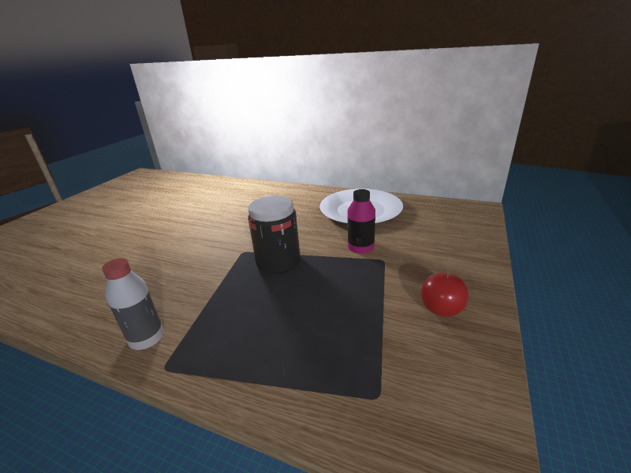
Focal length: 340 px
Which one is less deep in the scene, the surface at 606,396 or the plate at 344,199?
plate at 344,199
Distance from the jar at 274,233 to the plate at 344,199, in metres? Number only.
0.339
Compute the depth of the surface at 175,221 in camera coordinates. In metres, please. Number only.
0.824
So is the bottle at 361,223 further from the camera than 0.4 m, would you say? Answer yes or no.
yes
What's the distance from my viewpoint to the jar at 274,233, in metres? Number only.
0.568
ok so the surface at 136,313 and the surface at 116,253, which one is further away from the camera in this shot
surface at 116,253
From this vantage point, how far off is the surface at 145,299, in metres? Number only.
0.458
